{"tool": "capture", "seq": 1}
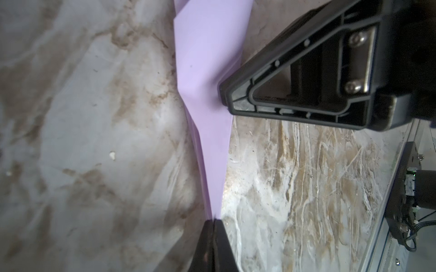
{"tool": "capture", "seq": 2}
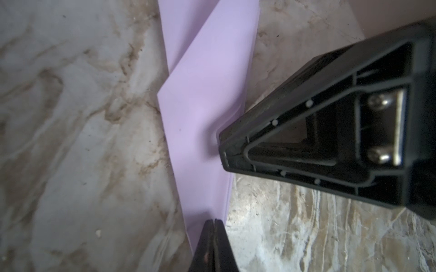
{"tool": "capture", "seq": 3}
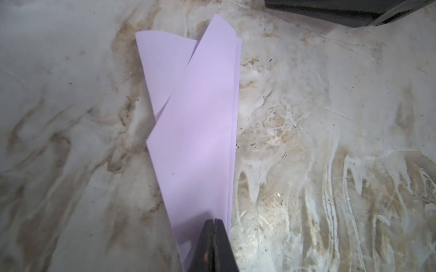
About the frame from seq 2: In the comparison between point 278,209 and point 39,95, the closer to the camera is point 39,95.
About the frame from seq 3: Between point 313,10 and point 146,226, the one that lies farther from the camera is point 313,10.
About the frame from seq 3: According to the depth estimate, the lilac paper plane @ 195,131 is 4.1 inches from the camera.
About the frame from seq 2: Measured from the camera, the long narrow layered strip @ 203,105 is 4.1 inches away.
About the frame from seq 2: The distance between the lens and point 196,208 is 3.8 inches.
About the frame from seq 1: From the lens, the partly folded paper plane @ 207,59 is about 4.1 inches away.
